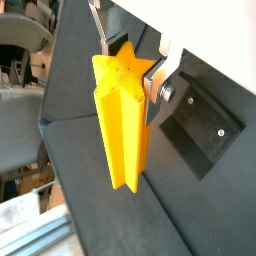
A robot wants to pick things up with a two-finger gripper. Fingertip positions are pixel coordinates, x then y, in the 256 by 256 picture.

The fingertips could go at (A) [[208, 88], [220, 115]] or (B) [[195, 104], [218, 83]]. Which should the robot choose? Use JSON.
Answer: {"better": "B", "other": "finger_hits_object"}

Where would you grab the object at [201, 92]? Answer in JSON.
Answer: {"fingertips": [[207, 108], [219, 91]]}

